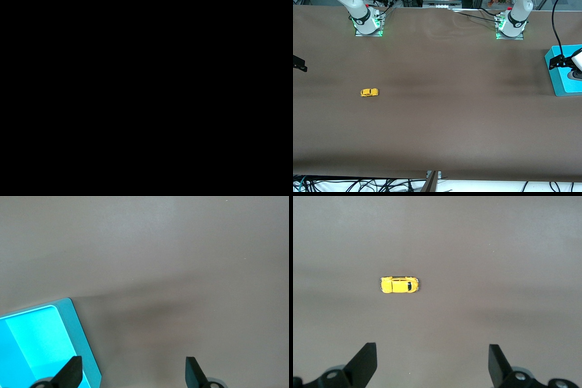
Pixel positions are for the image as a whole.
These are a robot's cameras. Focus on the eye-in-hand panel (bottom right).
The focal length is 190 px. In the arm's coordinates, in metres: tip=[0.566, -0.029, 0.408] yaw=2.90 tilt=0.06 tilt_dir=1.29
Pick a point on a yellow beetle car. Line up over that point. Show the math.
Yellow beetle car: pixel (399, 284)
Going straight down, the gripper lands at: (442, 275)
Offset right in the picture ~ -0.117 m
Offset up in the picture ~ -0.022 m
Picture right, in the arm's axes = (cos(yaw), sin(yaw)) = (cos(2.90), sin(2.90)) = (-0.971, 0.239)
Picture up, in the arm's axes = (-sin(yaw), cos(yaw)) = (-0.239, -0.971)
Move = offset right * picture right + offset up * picture up = -0.117 * (-0.971, 0.239) + (-0.022) * (-0.239, -0.971) = (0.119, -0.007) m
Target = tip + move = (0.566, -0.029) + (0.119, -0.007) = (0.685, -0.036) m
Distance to move = sqrt(0.119**2 + (-0.007)**2) = 0.119 m
Already lined up (within 0.02 m)? 0.119 >= 0.02, so no
